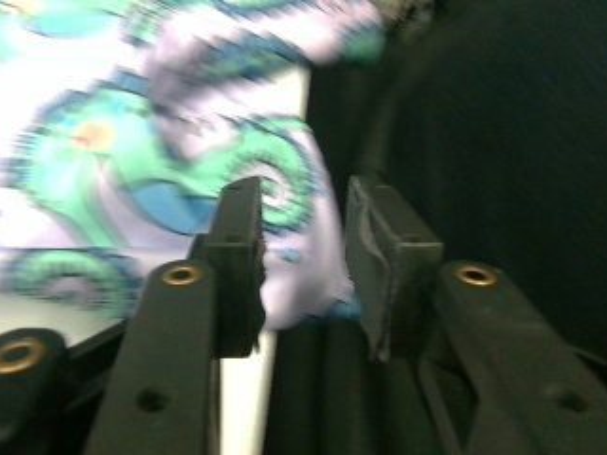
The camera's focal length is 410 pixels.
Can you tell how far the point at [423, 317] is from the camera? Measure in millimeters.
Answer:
85 mm.
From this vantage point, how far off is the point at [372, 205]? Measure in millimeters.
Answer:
97 mm.
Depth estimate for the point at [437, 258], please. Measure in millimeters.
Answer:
82 mm.
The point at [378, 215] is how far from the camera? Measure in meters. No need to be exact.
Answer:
0.09 m.
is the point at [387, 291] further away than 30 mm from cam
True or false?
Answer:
True.
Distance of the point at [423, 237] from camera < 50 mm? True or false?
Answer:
False.
